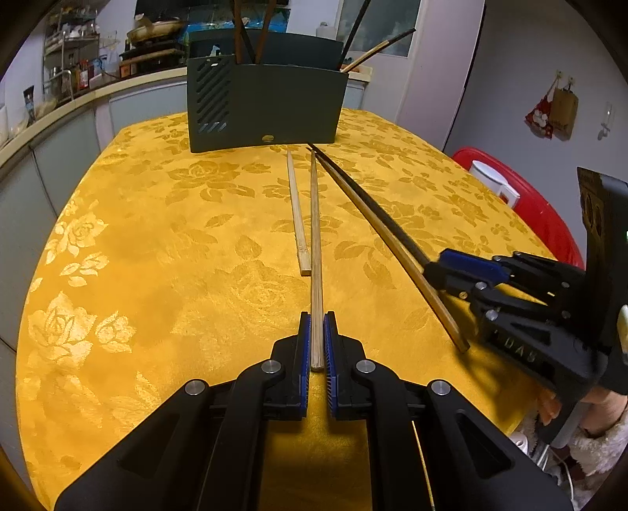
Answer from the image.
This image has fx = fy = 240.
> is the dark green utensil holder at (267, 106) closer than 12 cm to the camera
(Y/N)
N
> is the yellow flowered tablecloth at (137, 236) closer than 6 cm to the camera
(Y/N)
N
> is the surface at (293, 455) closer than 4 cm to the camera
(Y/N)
N
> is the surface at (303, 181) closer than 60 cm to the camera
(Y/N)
Y
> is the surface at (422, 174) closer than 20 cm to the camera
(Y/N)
N
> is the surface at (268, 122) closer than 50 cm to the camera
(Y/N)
Y
